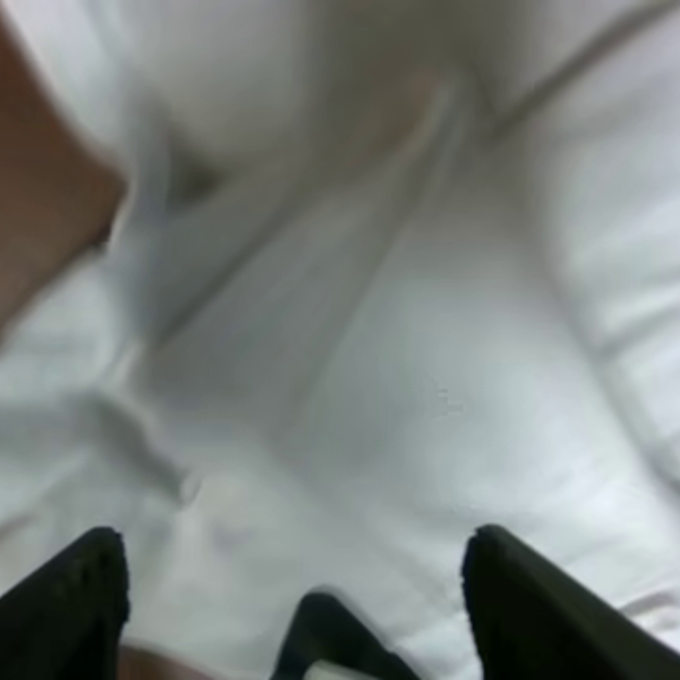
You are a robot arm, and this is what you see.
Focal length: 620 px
Query: If the end effector travels 10cm straight along where it's pointed, does it stop short of the white cloth @ <299, 388>? Write 1 for yes and 0 for no.
Result: 0
